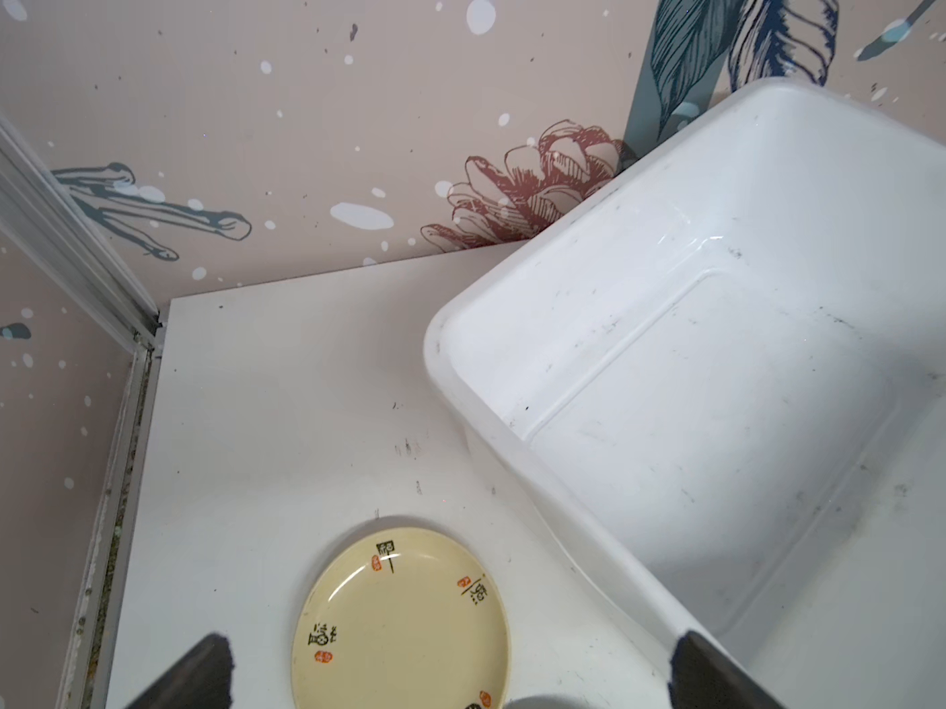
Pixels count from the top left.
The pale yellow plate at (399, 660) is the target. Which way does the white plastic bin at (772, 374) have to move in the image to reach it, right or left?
left
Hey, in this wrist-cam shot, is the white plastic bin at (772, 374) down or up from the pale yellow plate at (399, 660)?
up
